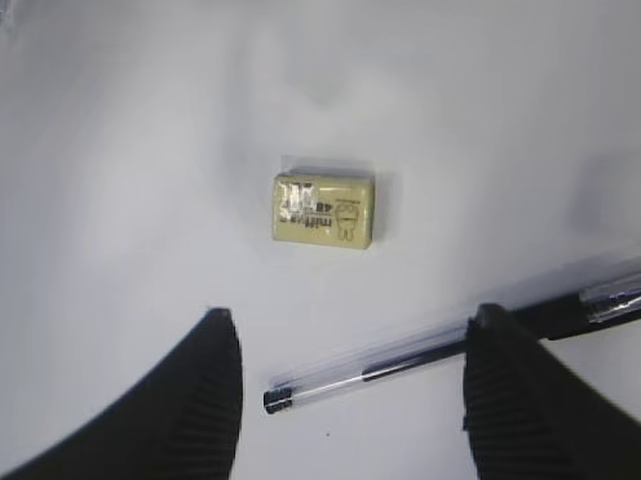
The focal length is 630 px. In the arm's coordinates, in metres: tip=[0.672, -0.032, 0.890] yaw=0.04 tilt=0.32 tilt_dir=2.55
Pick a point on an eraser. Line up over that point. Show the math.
Eraser: pixel (326, 207)
Where the gripper would land: (418, 201)
Offset right in the picture ≈ -0.029 m
Offset up in the picture ≈ 0.000 m
Picture right, in the arm's axes = (cos(yaw), sin(yaw)) = (cos(0.04), sin(0.04)) = (0.999, 0.040)
Picture up, in the arm's axes = (-sin(yaw), cos(yaw)) = (-0.040, 0.999)
Move = offset right × picture right + offset up × picture up = -0.029 × (0.999, 0.040) + 0.000 × (-0.040, 0.999) = (-0.029, -0.001) m
Goal = tip + move = (0.672, -0.032) + (-0.029, -0.001) = (0.643, -0.033) m
Length of the move = √((-0.029)² + (-0.001)²) = 0.029 m
Lined up already (within 0.02 m)? 0.029 ≥ 0.02, so no
